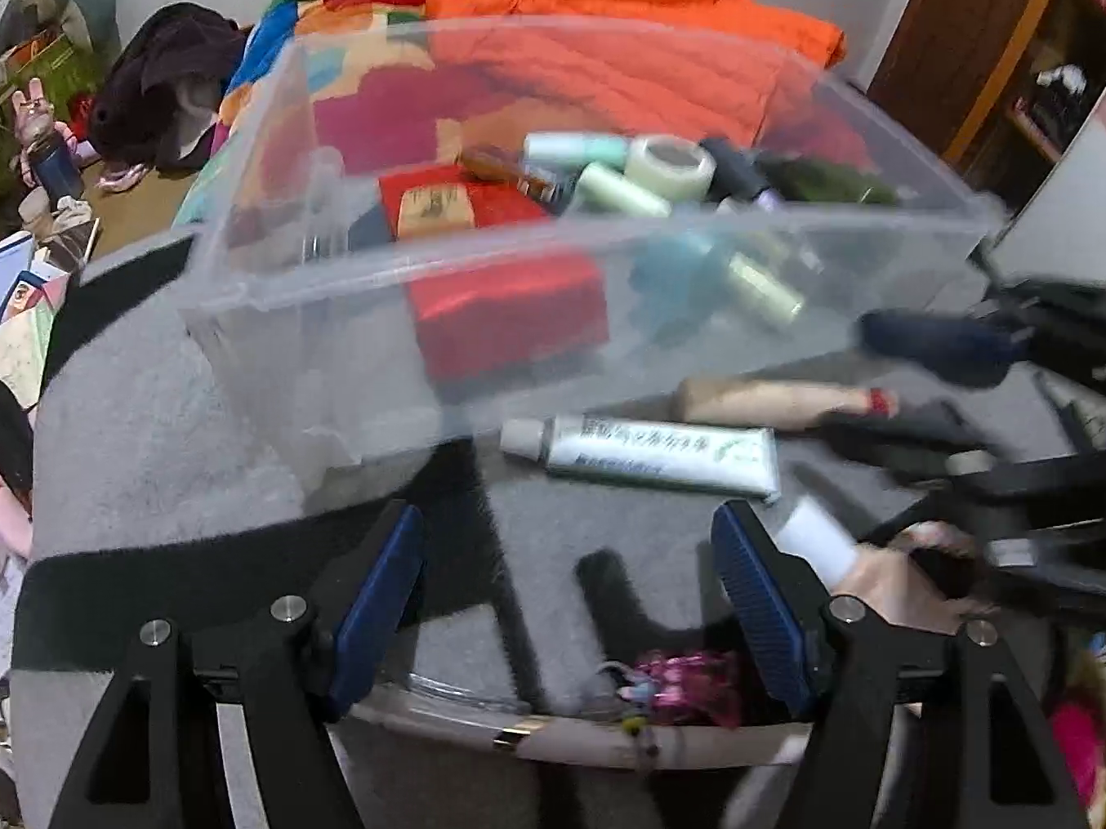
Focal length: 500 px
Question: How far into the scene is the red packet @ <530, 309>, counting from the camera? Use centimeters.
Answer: Around 10.3 cm.

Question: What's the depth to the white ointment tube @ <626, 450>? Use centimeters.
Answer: Roughly 13.4 cm.

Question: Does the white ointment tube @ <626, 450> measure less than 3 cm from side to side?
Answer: Yes.

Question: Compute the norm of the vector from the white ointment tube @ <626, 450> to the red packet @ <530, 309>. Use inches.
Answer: About 2.0 in apart.

